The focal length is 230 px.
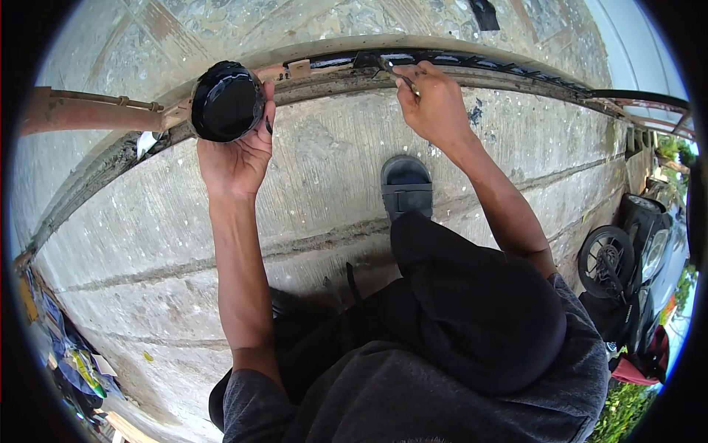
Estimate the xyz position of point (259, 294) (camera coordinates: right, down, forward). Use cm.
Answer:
(-12.6, 10.3, 25.9)

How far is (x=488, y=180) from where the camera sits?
0.843 feet

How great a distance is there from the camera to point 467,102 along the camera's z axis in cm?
45.4

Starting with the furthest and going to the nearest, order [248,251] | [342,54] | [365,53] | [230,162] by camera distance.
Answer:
[342,54]
[365,53]
[248,251]
[230,162]

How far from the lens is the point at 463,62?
0.377 m

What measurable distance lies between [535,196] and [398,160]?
0.579 meters

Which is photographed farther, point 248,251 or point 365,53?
point 365,53

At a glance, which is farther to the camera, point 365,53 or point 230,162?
point 365,53

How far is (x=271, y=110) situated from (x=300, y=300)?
0.486 meters

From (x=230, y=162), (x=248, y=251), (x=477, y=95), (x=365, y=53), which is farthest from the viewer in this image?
(x=477, y=95)

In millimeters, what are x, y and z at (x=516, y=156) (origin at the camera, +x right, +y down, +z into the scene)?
(472, -170, 542)

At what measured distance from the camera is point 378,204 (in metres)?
0.513

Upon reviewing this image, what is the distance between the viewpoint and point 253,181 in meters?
0.227

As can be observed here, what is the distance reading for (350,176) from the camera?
1.554 feet

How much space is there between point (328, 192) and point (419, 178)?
19.3 cm

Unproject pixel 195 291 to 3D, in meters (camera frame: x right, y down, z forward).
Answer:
(-0.468, 0.226, 0.504)

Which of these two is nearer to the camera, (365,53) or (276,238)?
(365,53)

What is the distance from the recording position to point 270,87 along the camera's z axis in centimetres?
20.1

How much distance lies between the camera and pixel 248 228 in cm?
23.8

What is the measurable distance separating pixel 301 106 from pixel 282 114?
3.9cm

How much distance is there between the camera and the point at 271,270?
1.706 feet

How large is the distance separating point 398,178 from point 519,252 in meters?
0.283

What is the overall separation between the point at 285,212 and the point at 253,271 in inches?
9.24
